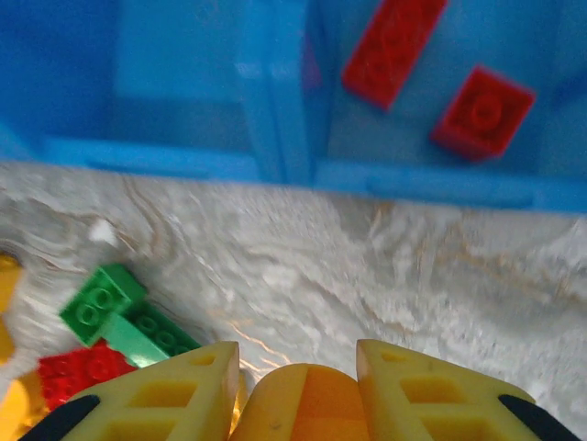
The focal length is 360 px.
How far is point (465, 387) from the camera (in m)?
0.067
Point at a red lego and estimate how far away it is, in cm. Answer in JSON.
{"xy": [478, 128], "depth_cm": 17.8}
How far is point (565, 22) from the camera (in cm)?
20.0
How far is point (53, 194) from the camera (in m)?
0.263
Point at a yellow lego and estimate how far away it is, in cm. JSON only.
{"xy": [23, 408], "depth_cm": 23.7}
